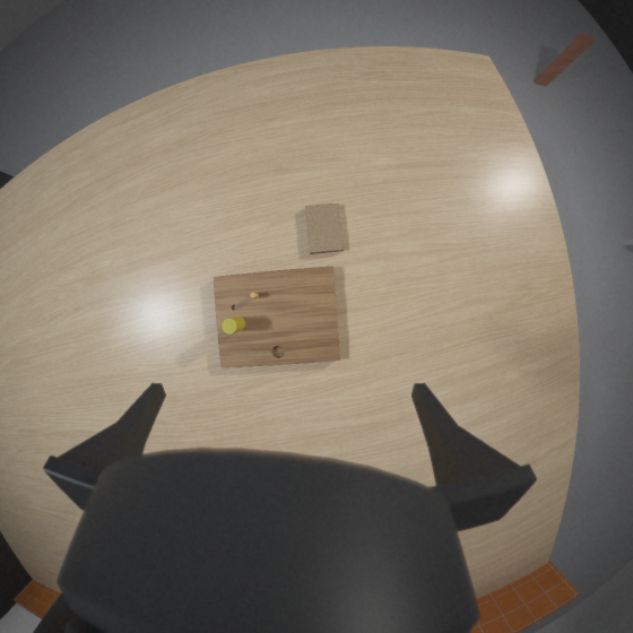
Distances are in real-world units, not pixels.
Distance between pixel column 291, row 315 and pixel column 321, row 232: 11cm
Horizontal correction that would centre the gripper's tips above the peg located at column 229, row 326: 8cm
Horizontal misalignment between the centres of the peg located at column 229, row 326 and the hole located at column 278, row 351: 6cm
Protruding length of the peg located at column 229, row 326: 4cm
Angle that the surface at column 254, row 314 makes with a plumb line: 90°
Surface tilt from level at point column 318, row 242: 0°
